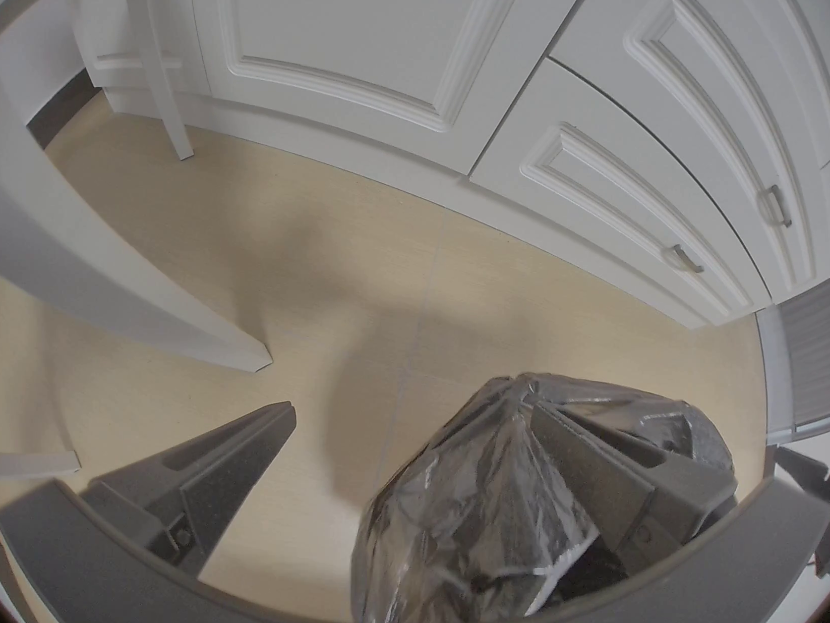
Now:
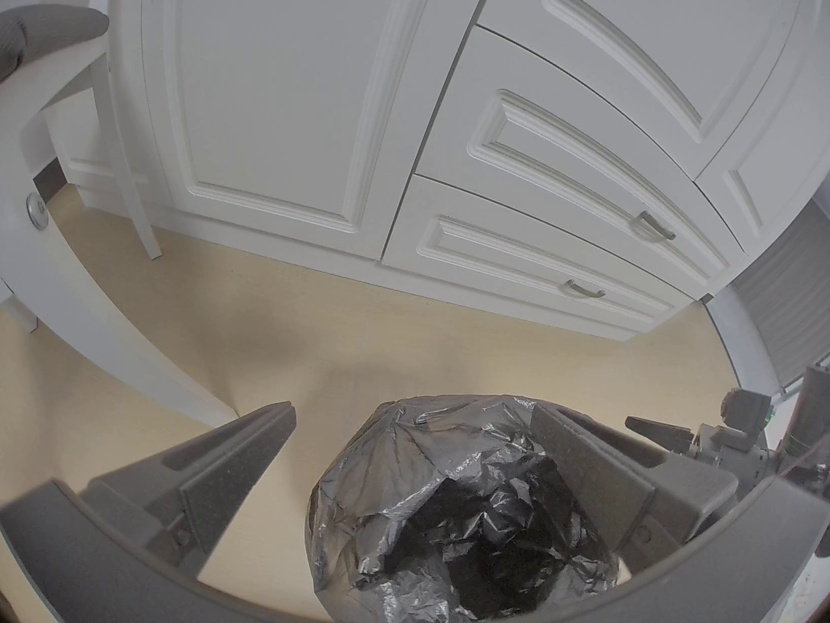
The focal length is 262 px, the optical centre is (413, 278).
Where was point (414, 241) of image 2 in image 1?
[520, 155]
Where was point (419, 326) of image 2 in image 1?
[499, 267]
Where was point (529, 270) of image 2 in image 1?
[642, 221]
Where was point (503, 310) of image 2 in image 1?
[590, 266]
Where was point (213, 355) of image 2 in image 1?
[244, 275]
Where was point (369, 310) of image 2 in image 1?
[443, 239]
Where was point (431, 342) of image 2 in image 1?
[511, 288]
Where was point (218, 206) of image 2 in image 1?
[265, 90]
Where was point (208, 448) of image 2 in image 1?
on the gripper
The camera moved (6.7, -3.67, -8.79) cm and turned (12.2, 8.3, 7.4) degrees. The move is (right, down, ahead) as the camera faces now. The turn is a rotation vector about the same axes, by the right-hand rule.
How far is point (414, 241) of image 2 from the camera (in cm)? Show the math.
Match in image 1: (520, 155)
Lens distortion: too large to triangulate
Depth by eye ≈ 41.2 cm
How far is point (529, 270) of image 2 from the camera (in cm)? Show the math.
Match in image 1: (642, 221)
Lens distortion: too large to triangulate
Depth by eye ≈ 44.5 cm
